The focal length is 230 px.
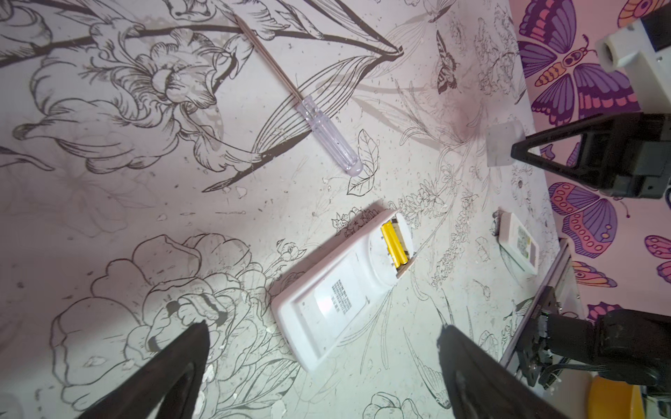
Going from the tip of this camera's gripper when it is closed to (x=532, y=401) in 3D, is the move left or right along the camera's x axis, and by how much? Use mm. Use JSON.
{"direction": "right", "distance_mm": 52}

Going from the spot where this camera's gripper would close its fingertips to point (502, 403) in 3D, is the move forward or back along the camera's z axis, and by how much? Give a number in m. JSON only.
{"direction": "back", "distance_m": 0.032}

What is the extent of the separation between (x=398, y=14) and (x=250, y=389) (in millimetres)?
383

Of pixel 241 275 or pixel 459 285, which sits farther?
pixel 459 285

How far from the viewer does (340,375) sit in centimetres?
19.5

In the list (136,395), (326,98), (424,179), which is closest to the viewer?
(136,395)

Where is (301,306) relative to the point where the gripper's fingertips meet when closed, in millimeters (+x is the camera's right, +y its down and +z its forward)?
(-14, 14, 67)

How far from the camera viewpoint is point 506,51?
0.49 m

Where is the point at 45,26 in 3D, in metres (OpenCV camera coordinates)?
(-0.139, -0.084, 0.118)

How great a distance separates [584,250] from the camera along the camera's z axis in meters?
0.59

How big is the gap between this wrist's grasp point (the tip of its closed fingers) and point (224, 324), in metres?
0.09

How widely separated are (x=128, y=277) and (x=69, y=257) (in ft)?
0.08

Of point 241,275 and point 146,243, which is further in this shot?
point 241,275

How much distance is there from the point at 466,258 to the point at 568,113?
50.8cm

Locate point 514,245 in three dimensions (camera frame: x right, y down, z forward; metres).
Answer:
(0.306, 0.060, 0.374)

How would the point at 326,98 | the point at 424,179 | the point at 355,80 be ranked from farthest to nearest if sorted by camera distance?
the point at 424,179 > the point at 355,80 > the point at 326,98

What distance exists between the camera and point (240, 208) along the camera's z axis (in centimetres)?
16.2

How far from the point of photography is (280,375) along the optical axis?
168 millimetres

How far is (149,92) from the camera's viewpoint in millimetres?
139

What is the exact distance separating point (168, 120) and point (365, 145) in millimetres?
163

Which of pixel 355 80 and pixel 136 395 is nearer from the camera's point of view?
pixel 136 395

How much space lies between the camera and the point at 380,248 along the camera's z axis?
0.21 meters

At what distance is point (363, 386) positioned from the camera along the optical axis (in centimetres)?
20.7

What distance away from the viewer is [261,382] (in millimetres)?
160

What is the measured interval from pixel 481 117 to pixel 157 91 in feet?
1.47

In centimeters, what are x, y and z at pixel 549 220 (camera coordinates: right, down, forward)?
(52.9, 3.3, 54.6)

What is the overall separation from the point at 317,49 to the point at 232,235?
17.0cm
